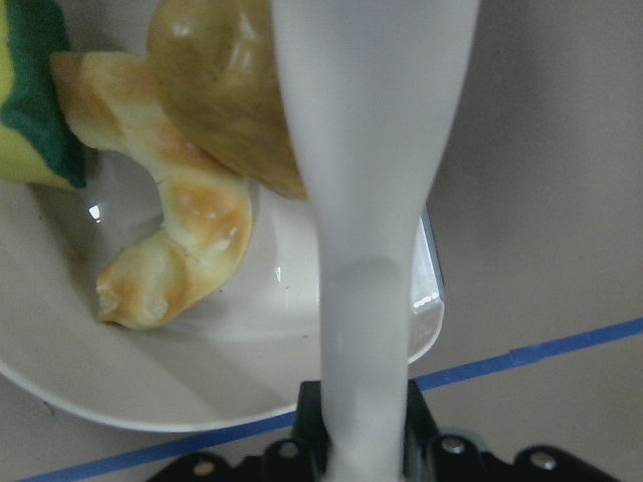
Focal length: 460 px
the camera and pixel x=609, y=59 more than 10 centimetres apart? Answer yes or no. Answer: Yes
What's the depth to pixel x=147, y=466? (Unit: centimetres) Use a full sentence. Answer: The camera is separated from pixel x=147, y=466 by 25.4 centimetres.
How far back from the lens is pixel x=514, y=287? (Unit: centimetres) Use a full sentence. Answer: The depth of pixel x=514, y=287 is 23.5 centimetres.
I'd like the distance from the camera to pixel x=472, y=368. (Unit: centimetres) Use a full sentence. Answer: The estimated depth of pixel x=472, y=368 from the camera is 24.9 centimetres.
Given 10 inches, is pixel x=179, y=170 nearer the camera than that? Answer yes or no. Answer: Yes
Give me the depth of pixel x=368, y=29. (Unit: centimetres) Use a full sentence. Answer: The estimated depth of pixel x=368, y=29 from the camera is 10.7 centimetres.
